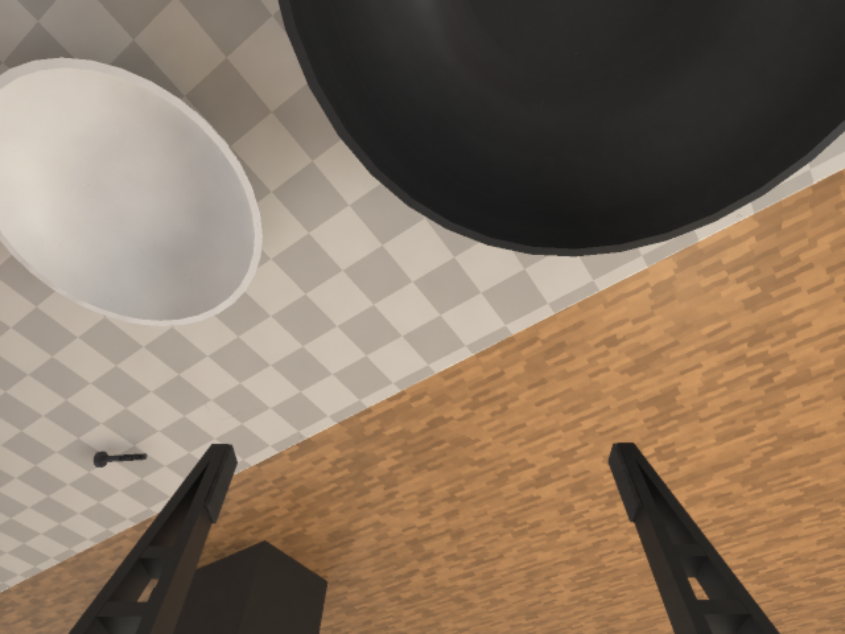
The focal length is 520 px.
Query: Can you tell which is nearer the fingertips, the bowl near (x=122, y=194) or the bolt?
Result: the bowl
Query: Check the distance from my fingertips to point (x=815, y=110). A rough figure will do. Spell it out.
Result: fifteen centimetres
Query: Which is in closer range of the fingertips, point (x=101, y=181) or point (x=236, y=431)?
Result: point (x=101, y=181)
